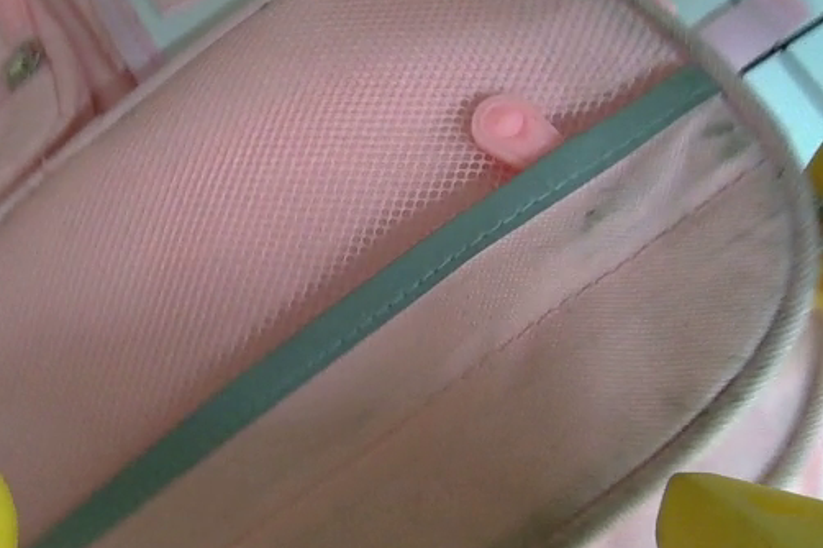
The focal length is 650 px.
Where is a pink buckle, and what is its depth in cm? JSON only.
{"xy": [512, 128], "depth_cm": 13.8}
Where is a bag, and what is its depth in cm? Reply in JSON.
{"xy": [336, 358], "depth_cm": 13.1}
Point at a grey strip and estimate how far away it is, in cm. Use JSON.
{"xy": [577, 161], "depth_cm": 12.7}
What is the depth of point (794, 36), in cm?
31.1
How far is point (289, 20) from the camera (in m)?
0.166
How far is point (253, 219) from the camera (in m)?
0.149
